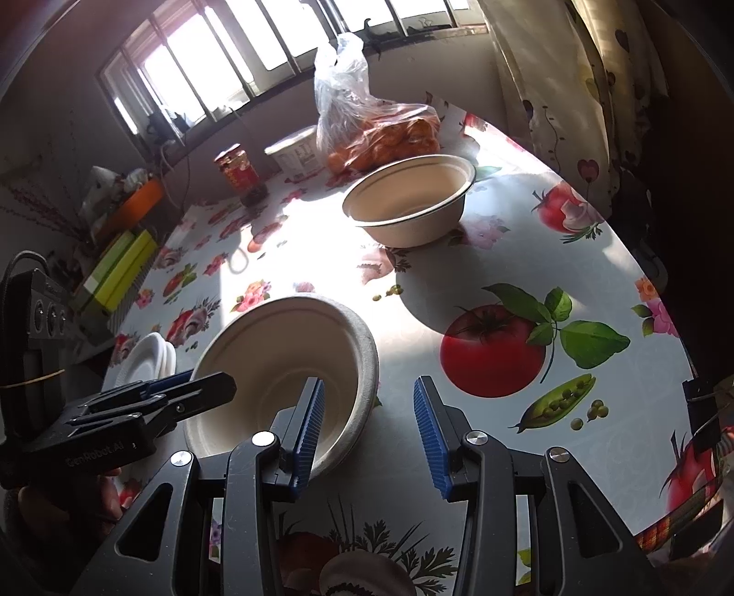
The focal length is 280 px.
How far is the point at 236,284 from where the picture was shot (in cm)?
34.4

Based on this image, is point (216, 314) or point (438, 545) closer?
point (438, 545)

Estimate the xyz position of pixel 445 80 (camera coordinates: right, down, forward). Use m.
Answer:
(0.194, -0.563, 0.497)

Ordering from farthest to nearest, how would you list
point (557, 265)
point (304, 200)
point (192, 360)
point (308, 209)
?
1. point (304, 200)
2. point (308, 209)
3. point (192, 360)
4. point (557, 265)

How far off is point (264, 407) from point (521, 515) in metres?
0.183

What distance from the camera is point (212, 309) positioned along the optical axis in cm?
33.3

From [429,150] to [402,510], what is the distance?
1.374 feet

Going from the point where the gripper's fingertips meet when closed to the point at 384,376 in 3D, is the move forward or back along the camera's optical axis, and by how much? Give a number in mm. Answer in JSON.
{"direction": "forward", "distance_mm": 56}

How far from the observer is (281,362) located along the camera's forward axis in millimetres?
199

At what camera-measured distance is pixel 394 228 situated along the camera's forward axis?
0.684 feet

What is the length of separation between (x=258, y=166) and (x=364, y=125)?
43.3cm

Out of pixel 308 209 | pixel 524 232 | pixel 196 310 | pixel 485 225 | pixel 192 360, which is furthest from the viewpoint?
pixel 308 209

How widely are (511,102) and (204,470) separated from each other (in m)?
0.805

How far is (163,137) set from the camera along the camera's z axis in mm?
599

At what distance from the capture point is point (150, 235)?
2.119ft

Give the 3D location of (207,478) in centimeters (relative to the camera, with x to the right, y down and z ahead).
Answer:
(-4.6, 4.8, 6.1)

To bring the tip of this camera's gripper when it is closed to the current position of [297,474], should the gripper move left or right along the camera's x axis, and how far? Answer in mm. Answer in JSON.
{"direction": "left", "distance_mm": 21}

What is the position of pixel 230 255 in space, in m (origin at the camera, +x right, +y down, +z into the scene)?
(-0.220, -0.092, 0.415)

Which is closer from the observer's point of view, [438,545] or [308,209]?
[438,545]

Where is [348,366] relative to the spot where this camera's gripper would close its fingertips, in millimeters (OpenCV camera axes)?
(-12, -3, 43)

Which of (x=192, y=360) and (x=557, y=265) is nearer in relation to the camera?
(x=557, y=265)

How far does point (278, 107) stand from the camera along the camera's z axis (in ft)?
1.876

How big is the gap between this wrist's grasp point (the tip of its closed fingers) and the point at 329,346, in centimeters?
6.1

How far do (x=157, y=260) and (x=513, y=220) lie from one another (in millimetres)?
713

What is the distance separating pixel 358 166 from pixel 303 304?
1.094 ft

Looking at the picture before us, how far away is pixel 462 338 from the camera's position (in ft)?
0.590

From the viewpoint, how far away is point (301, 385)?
0.194 m
